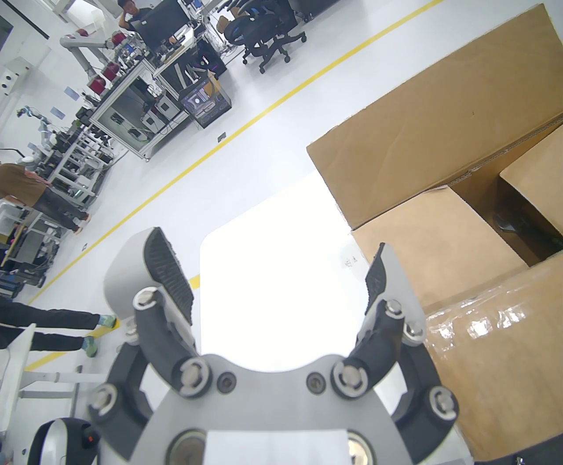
Seen from the camera, of point (x=144, y=186) and point (x=75, y=234) the further one is point (x=75, y=234).
In terms of distance to the camera, between point (x=173, y=135) and point (x=455, y=60) the larger belongs to point (x=173, y=135).
Point (x=268, y=287) sits 0.49 m from the camera.
